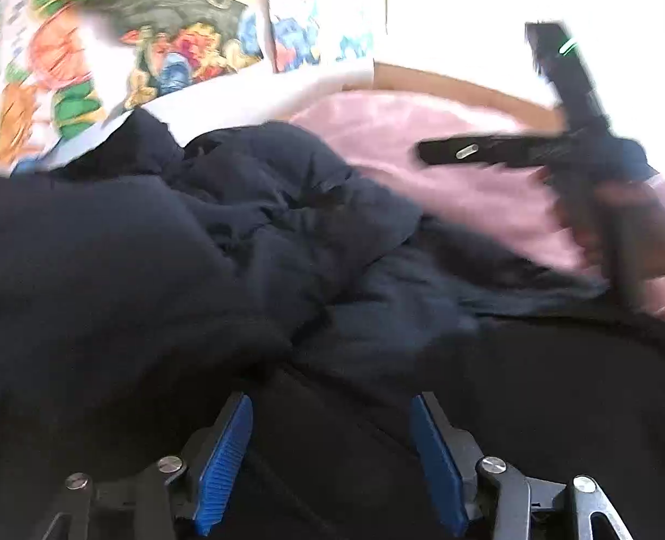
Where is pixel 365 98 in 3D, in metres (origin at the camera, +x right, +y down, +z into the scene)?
(0.048, -0.253, 0.443)

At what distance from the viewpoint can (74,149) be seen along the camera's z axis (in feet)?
0.908

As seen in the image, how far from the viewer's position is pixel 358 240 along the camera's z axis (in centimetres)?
21.4

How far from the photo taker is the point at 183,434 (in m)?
0.118

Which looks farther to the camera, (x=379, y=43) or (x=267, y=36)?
(x=379, y=43)

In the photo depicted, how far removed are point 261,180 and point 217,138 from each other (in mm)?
102

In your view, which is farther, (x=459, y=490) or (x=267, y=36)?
(x=267, y=36)

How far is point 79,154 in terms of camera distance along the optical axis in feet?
0.934

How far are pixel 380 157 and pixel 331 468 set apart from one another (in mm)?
328

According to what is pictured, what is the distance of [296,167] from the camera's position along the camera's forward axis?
27.8cm

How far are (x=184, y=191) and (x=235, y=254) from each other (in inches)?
4.03

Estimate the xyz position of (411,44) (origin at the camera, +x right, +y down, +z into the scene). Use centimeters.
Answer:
(17.9, -52.5, 62.7)

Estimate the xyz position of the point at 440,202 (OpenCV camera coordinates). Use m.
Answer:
(0.106, -0.069, 0.313)

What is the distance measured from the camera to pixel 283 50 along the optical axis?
436 mm

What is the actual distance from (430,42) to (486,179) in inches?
22.17

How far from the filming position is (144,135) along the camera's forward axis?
0.898 feet

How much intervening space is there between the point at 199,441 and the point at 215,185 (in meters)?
0.222

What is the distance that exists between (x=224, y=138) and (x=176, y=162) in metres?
0.058

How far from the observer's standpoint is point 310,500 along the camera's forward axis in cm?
10.2

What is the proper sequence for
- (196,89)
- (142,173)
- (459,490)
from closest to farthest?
(459,490)
(142,173)
(196,89)

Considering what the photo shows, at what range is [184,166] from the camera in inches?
11.15

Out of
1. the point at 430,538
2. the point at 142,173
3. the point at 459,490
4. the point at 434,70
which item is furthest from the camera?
the point at 434,70

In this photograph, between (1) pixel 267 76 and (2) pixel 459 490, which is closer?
(2) pixel 459 490
